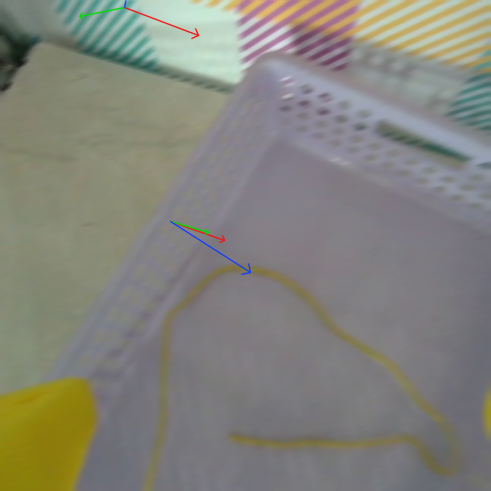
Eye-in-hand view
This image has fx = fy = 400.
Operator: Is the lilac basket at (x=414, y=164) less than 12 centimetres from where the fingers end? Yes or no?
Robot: No.
